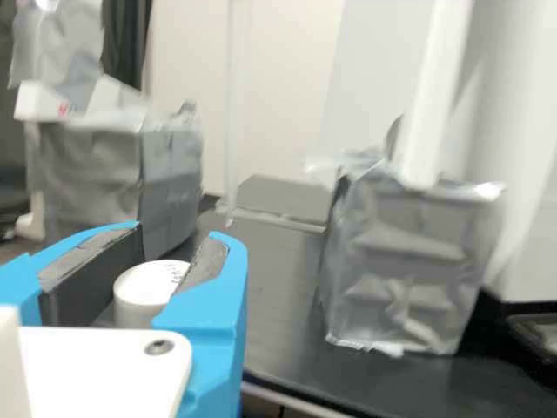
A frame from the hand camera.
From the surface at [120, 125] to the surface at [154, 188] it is 53 mm.
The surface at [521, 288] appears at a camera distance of 253 mm.
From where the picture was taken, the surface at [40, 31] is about 259 mm away.
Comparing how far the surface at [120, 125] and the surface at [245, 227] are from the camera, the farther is the surface at [245, 227].
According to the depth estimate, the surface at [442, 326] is 250 mm from the camera.
